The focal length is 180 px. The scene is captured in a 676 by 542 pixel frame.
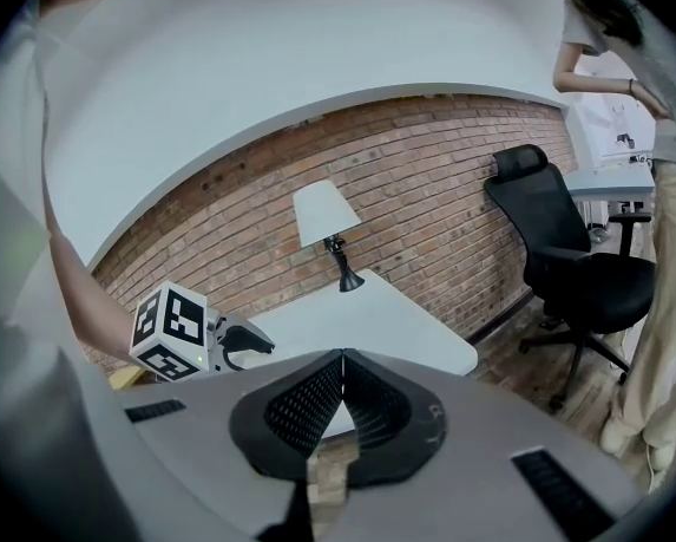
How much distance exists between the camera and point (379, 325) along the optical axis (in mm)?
347

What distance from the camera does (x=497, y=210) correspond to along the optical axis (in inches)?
30.39

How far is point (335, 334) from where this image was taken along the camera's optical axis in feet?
1.257

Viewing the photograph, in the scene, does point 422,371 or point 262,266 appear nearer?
point 422,371

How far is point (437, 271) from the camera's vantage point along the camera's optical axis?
801mm

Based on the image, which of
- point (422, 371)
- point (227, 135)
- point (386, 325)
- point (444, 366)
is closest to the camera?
point (422, 371)

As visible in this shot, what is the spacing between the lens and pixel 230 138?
20.13 inches

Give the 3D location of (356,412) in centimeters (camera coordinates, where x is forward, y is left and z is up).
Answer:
(8.3, -1.0, -7.7)

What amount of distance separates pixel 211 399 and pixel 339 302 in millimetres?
498

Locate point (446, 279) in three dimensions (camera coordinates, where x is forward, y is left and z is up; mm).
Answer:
(815, -545, -43)

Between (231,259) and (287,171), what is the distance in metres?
0.440

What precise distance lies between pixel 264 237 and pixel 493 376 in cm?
131.9

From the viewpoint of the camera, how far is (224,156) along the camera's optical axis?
63.0cm

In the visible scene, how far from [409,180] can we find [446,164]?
0.234 m

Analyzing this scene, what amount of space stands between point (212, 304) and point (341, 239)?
0.672 m

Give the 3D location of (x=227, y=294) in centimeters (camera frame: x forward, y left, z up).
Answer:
(74.3, 50.4, -10.8)

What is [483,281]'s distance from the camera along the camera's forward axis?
0.845m

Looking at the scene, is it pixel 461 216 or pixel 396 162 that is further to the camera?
pixel 461 216

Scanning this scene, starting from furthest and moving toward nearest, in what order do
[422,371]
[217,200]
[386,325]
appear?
[217,200] > [386,325] > [422,371]

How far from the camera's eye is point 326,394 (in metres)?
0.082

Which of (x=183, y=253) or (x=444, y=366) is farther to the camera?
(x=183, y=253)

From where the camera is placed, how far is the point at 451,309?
857 mm

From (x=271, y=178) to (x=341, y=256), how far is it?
444 millimetres
